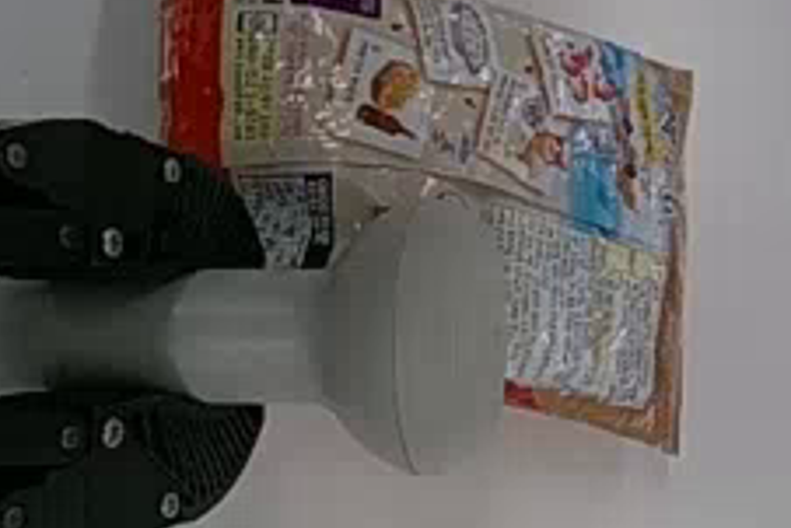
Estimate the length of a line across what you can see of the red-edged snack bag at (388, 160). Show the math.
Physical span ≈ 20.5 cm
Edge pixels: (161, 77), (681, 267)
Span in the image = √((681 − 161)² + (267 − 77)²) = 554 px
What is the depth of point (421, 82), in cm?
26.0
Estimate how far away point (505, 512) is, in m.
0.307
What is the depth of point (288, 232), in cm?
24.0
